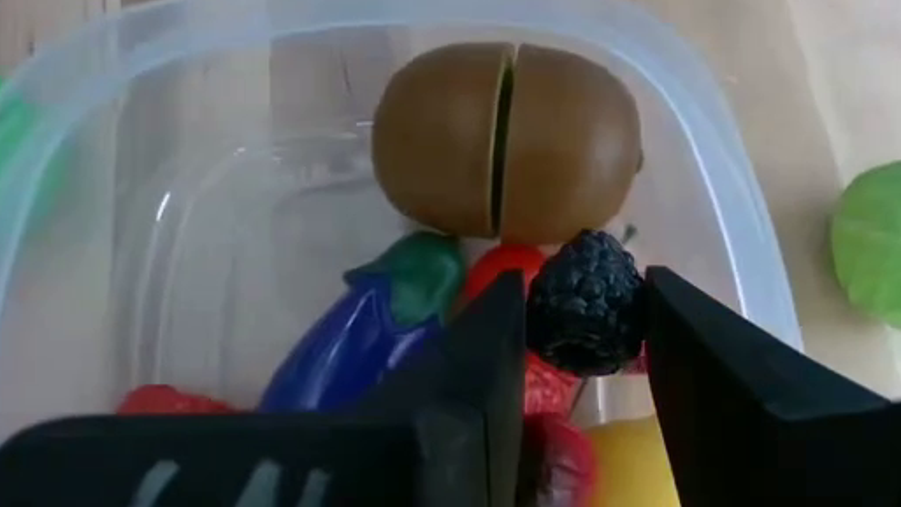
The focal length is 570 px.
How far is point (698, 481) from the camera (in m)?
0.077
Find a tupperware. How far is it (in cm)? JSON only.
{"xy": [157, 262], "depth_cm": 15.5}
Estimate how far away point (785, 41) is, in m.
0.199
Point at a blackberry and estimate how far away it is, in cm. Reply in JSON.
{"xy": [585, 309], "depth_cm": 9.7}
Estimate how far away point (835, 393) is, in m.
0.061
